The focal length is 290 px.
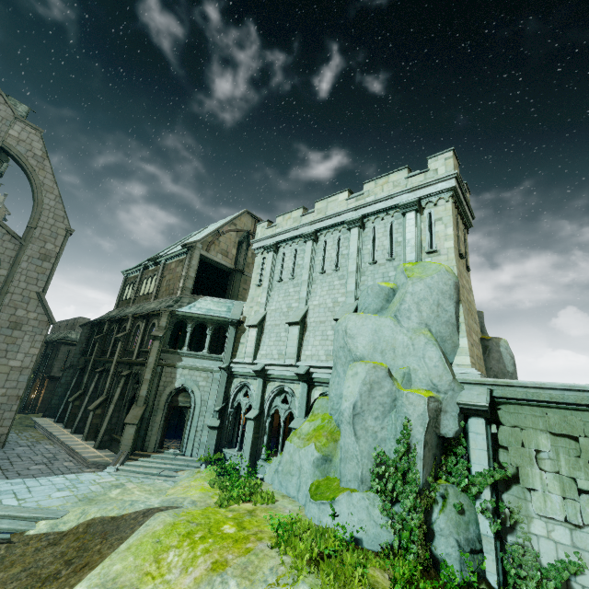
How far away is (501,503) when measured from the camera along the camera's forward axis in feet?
28.6

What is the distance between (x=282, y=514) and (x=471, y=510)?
5893mm

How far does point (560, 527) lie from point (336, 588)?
6554mm

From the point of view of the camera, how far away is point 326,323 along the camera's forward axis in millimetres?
15805

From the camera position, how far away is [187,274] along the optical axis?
73.4 ft

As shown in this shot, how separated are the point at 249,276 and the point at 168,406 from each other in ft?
41.8

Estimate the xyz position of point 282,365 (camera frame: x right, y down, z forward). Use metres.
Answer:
(-0.63, 3.91, 16.14)

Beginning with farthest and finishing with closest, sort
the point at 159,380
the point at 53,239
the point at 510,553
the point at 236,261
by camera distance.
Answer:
the point at 236,261 > the point at 53,239 > the point at 159,380 > the point at 510,553

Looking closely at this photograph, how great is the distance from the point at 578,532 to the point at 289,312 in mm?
13808

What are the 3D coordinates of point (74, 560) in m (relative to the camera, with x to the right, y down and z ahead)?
(-6.21, 7.51, 8.30)

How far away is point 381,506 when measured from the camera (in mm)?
8969

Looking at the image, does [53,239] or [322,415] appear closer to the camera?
[322,415]

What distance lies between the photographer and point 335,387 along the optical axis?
507 inches

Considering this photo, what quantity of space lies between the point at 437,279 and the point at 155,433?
17.8 metres

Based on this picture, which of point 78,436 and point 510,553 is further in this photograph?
point 78,436

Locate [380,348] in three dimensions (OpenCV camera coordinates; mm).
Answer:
(3394, 2124, 11617)

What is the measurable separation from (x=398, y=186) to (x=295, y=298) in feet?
27.8

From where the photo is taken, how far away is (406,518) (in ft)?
27.9

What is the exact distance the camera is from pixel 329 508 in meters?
9.59

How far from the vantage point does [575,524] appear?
26.2 feet

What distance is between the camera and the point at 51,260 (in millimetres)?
19875

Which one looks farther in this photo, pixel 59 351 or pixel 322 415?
pixel 59 351

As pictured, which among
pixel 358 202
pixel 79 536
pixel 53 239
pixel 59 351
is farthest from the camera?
pixel 59 351
